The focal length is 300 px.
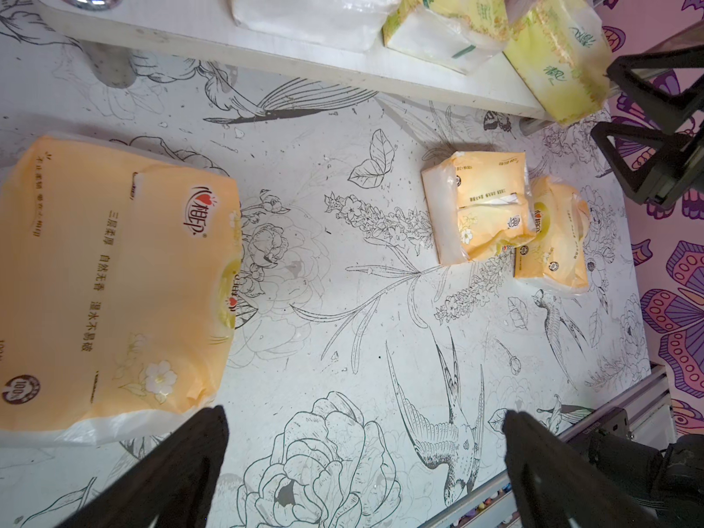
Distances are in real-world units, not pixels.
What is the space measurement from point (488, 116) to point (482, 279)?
0.200 metres

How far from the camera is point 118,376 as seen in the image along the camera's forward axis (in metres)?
0.146

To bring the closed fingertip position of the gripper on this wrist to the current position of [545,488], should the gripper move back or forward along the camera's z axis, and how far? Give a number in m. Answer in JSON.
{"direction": "back", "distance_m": 0.018}

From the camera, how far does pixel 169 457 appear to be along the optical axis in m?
0.073

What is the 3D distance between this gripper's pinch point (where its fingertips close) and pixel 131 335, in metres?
0.124

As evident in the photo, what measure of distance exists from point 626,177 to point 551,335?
20.1cm

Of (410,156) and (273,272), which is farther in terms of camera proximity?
(410,156)

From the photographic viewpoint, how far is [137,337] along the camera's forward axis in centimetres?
15.0

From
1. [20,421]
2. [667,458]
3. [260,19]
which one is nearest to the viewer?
[20,421]

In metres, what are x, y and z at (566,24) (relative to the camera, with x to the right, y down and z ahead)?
(0.192, -0.201, 0.251)

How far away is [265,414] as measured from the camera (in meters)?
0.216

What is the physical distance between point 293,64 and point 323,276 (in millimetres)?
141

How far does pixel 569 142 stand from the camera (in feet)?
1.511

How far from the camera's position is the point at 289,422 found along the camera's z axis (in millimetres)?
223

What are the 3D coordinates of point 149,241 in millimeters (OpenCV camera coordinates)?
(-103, -11, 157)

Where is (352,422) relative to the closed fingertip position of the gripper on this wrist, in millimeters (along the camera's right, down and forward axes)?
(-4, 72, 148)

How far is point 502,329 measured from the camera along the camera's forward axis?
33.9 cm

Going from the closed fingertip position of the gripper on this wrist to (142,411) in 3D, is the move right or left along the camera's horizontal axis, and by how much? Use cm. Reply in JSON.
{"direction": "left", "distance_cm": 10.6}

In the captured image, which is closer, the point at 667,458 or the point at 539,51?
the point at 539,51

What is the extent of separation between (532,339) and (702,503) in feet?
0.629

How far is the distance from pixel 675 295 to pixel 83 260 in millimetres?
808

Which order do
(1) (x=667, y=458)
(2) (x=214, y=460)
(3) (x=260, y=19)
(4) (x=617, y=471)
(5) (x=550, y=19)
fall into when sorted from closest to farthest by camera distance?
(2) (x=214, y=460) < (3) (x=260, y=19) < (5) (x=550, y=19) < (1) (x=667, y=458) < (4) (x=617, y=471)

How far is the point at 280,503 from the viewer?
0.704 feet

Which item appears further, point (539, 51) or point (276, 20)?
point (539, 51)

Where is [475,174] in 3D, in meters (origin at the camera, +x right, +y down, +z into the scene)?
(0.124, -0.084, 0.290)

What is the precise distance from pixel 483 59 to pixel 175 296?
10.56 inches

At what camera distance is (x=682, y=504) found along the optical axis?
0.923ft
